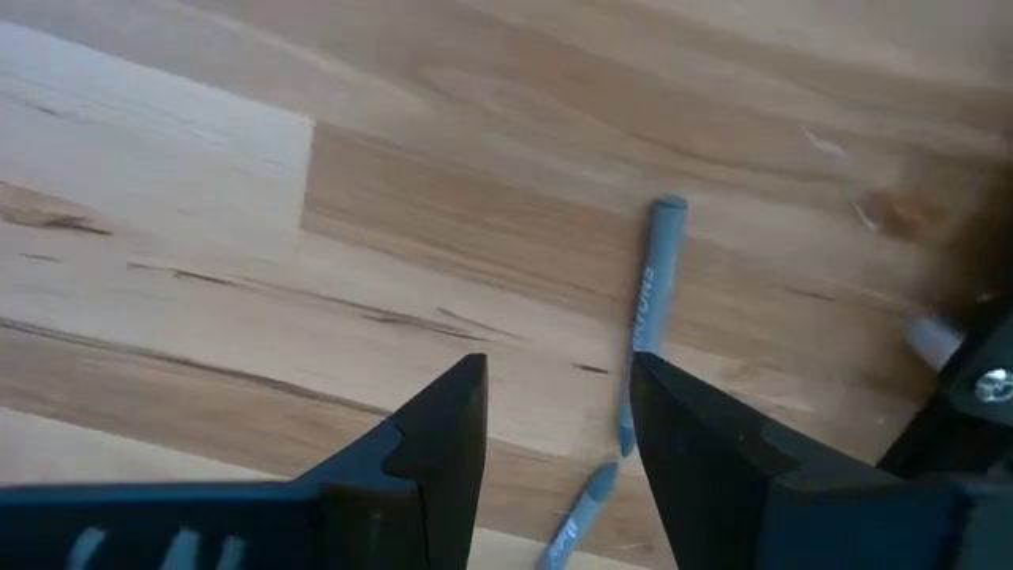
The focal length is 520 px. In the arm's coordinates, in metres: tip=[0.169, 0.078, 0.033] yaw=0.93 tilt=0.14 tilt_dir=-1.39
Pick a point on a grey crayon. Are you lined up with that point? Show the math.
Grey crayon: at (670, 206)
Spot straight below the gripper: (568, 279)
Error right in the image ≈ 0.026 m
Error up in the image ≈ 0.023 m
Image right, in the arm's axes = (cos(yaw), sin(yaw)) = (cos(0.93), sin(0.93)) = (0.598, 0.802)
Image up, in the arm's axes = (-sin(yaw), cos(yaw)) = (-0.802, 0.598)
Move = error right × image right + error up × image up = 0.026 × (0.598, 0.802) + 0.023 × (-0.802, 0.598) = (-0.003, 0.035) m
Goal = tip + move = (0.169, 0.078) + (-0.003, 0.035) = (0.166, 0.113) m
Length of the move = √((-0.003)² + 0.035²) = 0.035 m
Lined up (within 0.02 m)? 0.035 ≥ 0.02, so no
